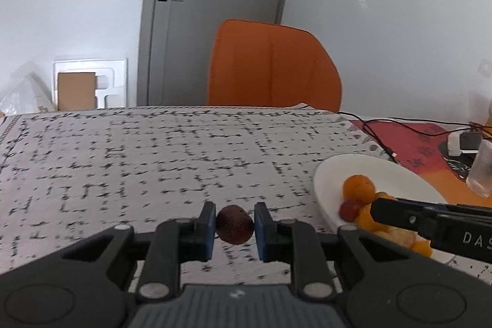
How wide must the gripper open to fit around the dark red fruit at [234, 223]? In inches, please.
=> 0.8 in
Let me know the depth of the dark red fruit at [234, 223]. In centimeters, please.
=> 13.7 cm
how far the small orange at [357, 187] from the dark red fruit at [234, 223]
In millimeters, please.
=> 223 mm
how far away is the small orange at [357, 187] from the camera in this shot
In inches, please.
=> 12.1 in
